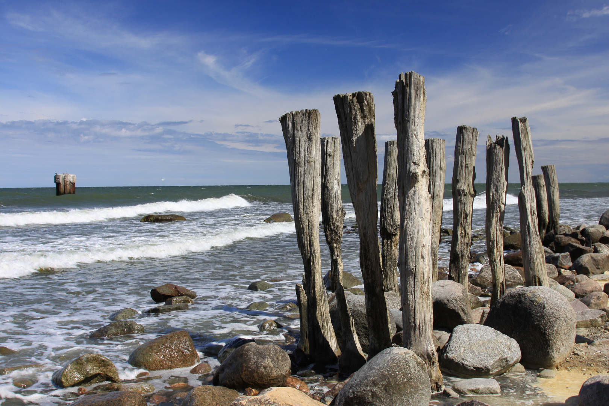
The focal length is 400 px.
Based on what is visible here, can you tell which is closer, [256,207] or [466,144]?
[466,144]

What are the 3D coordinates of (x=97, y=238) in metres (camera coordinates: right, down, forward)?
(-7.39, 1.28, 14.42)

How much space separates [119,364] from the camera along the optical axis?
4543mm

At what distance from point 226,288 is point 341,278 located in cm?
449

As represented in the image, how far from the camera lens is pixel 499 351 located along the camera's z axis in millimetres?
3838

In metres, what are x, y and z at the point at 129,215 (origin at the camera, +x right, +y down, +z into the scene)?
(-10.96, 0.76, 25.20)

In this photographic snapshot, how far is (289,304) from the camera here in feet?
22.1

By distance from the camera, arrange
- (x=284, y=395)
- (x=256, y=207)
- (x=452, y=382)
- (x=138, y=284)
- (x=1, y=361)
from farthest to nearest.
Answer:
(x=256, y=207), (x=138, y=284), (x=1, y=361), (x=452, y=382), (x=284, y=395)

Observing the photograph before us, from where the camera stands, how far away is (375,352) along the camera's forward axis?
12.6 ft

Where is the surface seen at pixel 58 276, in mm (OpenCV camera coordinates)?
(-5673, 1692, 9281)

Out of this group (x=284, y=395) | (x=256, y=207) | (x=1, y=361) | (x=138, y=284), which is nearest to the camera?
(x=284, y=395)

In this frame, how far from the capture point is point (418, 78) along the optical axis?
133 inches

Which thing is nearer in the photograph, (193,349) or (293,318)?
(193,349)

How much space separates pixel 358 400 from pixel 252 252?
9805 millimetres

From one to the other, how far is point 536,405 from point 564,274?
587 centimetres

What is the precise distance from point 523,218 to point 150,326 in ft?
18.3

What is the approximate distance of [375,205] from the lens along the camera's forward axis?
3.70 meters

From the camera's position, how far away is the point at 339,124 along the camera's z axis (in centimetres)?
373

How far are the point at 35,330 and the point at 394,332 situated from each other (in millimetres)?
4931

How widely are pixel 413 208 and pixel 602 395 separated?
1.85m

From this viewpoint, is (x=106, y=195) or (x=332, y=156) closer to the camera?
(x=332, y=156)

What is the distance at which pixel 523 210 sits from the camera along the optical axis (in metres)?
5.64

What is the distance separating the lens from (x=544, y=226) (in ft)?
37.2
